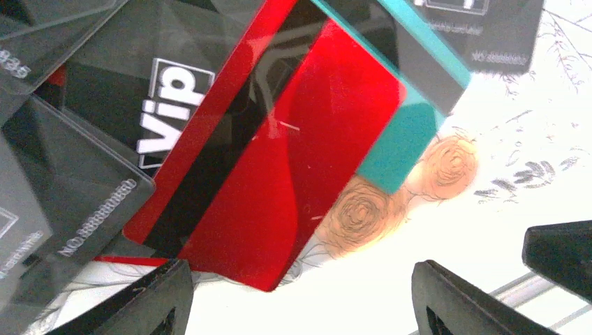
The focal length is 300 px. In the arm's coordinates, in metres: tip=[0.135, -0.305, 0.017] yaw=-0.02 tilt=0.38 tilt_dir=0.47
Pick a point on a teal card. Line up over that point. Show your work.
Teal card: pixel (398, 139)
Going straight down, the gripper lands at: (292, 257)
Error right in the picture: about 0.040 m
Error up in the picture: about 0.039 m
Picture right, in the arm's axes = (cos(yaw), sin(yaw)) = (cos(-0.02), sin(-0.02)) = (1.000, -0.020)
Picture up, in the arm's axes = (-sin(yaw), cos(yaw)) = (0.020, 1.000)
Move = error right * picture right + error up * picture up = 0.040 * (1.000, -0.020) + 0.039 * (0.020, 1.000) = (0.041, 0.038) m
New position = tip + move = (0.135, -0.305) + (0.041, 0.038) = (0.176, -0.267) m
Length of the move = sqrt(0.041^2 + 0.038^2) = 0.056 m
Lined up to begin with (within 0.02 m)? 0.056 >= 0.02, so no
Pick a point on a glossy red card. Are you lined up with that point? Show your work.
Glossy red card: pixel (293, 160)
Going straight down, the gripper lands at: (292, 257)
Error right in the picture: about 0.000 m
Error up in the picture: about 0.035 m
Picture right, in the arm's axes = (cos(yaw), sin(yaw)) = (cos(-0.02), sin(-0.02)) = (1.000, -0.020)
Picture up, in the arm's axes = (-sin(yaw), cos(yaw)) = (0.020, 1.000)
Move = error right * picture right + error up * picture up = 0.000 * (1.000, -0.020) + 0.035 * (0.020, 1.000) = (0.001, 0.035) m
New position = tip + move = (0.135, -0.305) + (0.001, 0.035) = (0.136, -0.270) m
Length of the move = sqrt(0.001^2 + 0.035^2) = 0.035 m
Lined up (within 0.02 m)? 0.035 >= 0.02, so no
